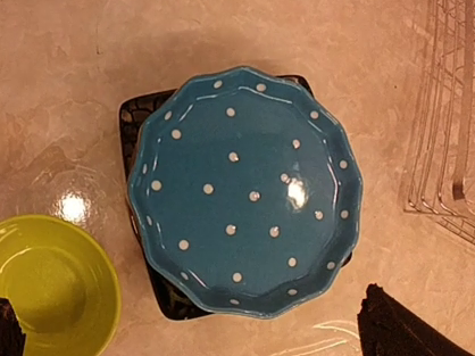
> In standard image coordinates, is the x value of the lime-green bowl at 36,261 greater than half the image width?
no
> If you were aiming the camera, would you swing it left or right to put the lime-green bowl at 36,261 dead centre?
left
